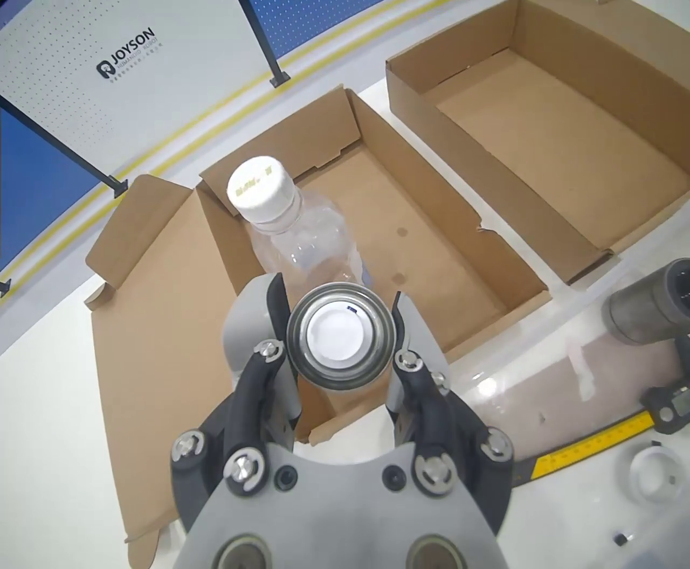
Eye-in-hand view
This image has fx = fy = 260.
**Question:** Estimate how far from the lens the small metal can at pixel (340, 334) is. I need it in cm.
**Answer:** Looks like 10.6 centimetres.

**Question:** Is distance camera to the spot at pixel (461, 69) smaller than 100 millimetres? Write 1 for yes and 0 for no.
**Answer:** 0

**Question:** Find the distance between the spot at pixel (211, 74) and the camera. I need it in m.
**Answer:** It's roughly 1.669 metres from the lens.

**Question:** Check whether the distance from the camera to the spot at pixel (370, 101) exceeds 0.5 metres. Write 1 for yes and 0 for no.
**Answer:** 0

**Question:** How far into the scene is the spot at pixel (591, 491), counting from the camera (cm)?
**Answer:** 18.2 centimetres from the camera.

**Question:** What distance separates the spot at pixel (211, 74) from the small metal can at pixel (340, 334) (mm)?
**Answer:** Looks like 2360 millimetres.

